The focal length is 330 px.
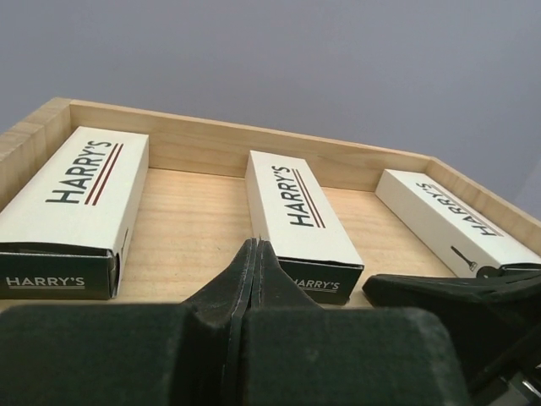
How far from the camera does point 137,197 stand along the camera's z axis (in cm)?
24.3

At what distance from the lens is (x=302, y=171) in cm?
30.2

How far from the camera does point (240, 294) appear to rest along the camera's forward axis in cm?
8.7

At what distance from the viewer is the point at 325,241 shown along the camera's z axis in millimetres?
206

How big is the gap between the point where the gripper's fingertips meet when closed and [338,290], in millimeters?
74

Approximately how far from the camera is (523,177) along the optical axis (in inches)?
23.96

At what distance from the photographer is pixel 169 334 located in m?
0.034

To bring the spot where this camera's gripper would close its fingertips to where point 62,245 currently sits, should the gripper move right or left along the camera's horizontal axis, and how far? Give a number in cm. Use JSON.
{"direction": "left", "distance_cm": 9.1}

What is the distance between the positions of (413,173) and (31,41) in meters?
0.418

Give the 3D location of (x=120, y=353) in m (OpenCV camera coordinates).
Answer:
(-0.015, 0.014, 0.031)

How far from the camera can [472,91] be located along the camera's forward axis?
49.3 cm

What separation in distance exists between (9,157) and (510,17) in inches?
23.16

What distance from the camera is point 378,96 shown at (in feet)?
1.506

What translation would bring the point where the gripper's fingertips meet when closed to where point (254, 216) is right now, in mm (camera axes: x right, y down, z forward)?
(-7, -12, 106)

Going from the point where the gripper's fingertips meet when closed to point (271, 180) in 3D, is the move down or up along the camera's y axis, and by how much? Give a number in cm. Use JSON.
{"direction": "up", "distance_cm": 4.0}

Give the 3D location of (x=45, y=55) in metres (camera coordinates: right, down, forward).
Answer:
(-0.230, -0.153, 0.331)

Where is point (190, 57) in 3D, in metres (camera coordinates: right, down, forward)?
(-0.092, -0.167, 0.369)

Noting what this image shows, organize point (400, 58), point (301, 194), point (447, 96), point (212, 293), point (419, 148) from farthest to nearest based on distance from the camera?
point (419, 148) → point (447, 96) → point (400, 58) → point (301, 194) → point (212, 293)

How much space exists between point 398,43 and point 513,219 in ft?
0.887

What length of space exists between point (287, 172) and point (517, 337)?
0.195 meters

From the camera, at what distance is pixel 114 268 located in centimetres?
16.6

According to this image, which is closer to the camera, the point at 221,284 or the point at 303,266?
the point at 221,284

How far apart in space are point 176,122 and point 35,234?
0.172 meters

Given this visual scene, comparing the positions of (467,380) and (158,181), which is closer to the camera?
(467,380)

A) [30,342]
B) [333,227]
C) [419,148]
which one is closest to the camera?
[30,342]

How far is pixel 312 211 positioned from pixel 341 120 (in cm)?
26.6

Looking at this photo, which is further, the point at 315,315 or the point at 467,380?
the point at 467,380
